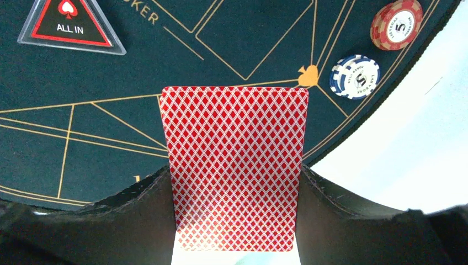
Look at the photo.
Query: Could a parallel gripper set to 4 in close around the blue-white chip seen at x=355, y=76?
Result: yes
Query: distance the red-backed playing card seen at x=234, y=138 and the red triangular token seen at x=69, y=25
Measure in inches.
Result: 6.3
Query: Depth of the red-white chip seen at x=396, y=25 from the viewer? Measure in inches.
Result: 8.3
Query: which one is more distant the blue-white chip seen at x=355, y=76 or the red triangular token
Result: blue-white chip
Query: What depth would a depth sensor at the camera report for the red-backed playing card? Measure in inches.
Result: 4.2
